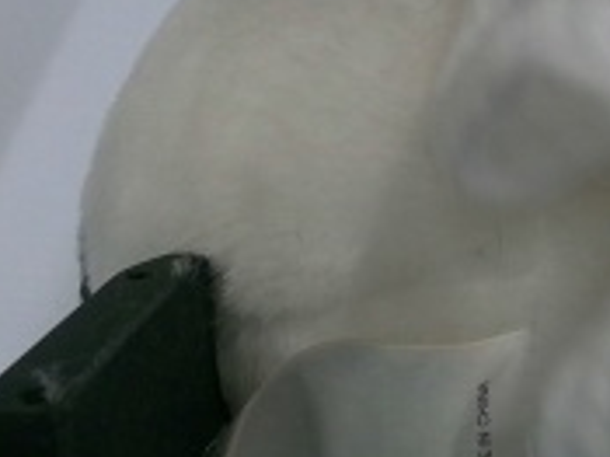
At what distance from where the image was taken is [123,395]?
73mm

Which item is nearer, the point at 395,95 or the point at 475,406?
the point at 475,406

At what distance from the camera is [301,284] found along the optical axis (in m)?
0.081

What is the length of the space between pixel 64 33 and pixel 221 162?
0.187 metres

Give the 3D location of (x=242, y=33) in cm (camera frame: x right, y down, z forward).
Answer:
(-0.7, -2.3, 9.3)

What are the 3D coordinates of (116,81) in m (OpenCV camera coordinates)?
(-0.056, -0.045, 0.245)

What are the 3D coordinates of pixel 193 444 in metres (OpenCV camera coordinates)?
(-0.012, 0.024, 0.086)

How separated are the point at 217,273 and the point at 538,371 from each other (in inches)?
1.47

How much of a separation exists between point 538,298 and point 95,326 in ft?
0.145

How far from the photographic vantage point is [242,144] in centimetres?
8.9

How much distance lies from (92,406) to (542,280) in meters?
0.046

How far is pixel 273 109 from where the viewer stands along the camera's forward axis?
98 millimetres

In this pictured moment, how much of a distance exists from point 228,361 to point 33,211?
0.152 meters

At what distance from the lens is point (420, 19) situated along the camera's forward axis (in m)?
0.095

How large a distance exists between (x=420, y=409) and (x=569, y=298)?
2.0cm

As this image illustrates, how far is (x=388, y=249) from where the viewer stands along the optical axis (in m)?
0.083

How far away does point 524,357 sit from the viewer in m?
0.070

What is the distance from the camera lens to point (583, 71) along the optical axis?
59mm

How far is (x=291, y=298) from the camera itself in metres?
0.082
